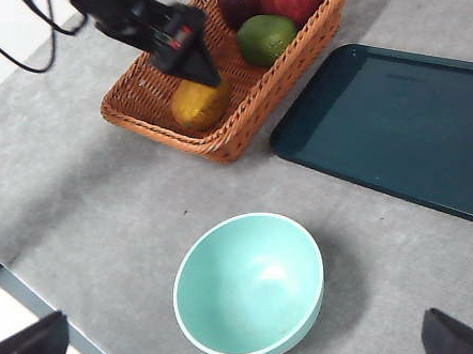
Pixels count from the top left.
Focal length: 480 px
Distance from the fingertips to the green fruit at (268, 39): 17 inches.
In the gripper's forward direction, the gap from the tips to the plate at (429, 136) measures 13 inches.
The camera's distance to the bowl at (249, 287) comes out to 16 inches.
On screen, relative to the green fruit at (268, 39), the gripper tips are lower.
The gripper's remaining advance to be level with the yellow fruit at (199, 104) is 16 inches.
